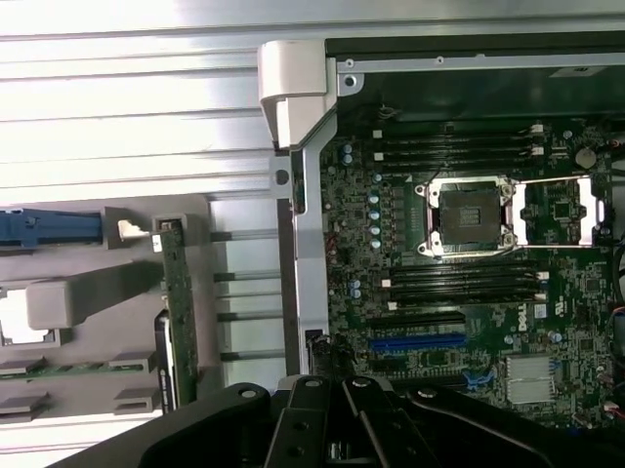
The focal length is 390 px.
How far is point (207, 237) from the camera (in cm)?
37.2
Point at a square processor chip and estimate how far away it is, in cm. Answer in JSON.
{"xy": [470, 212], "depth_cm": 35.9}
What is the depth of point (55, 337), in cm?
35.3
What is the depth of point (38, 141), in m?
0.368
